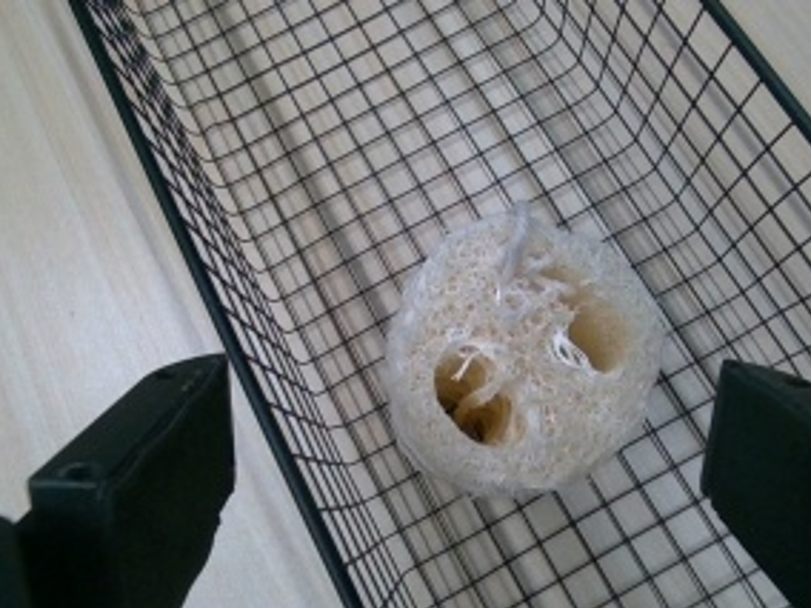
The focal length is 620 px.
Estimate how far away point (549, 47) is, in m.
0.24
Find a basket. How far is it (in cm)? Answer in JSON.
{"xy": [346, 124], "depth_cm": 24.4}
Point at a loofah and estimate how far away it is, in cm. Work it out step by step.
Position in the image: (526, 332)
Endpoints: (462, 485), (578, 237)
Span in the image = sqrt((578 - 462)^2 + (485 - 237)^2) = 274 px
Real span ≈ 6.0 cm
Depth = focal length * real span / span in the image = 620 * 6.0 / 274 = 13.6 cm
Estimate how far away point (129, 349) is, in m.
0.23
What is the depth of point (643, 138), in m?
0.23
